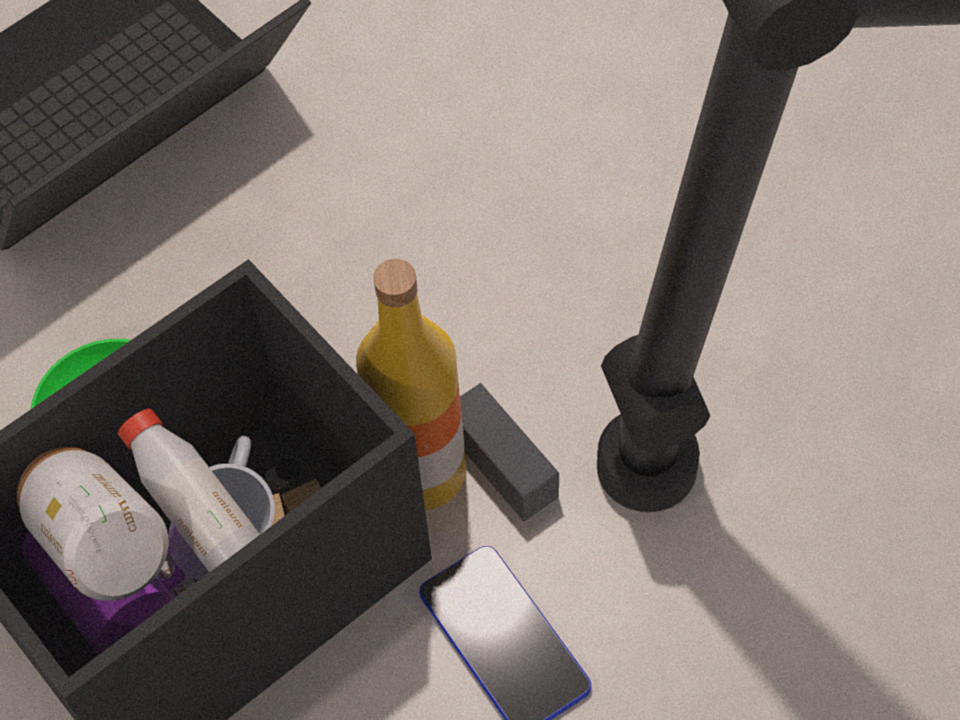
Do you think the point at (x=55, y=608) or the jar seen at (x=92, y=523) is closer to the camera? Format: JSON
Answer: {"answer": "jar seen at (x=92, y=523)"}
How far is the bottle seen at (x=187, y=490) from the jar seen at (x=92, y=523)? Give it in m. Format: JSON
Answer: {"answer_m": 0.08}
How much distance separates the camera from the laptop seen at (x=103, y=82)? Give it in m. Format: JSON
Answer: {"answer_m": 1.71}
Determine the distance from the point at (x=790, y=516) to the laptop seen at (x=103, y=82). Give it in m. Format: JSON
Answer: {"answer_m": 0.77}
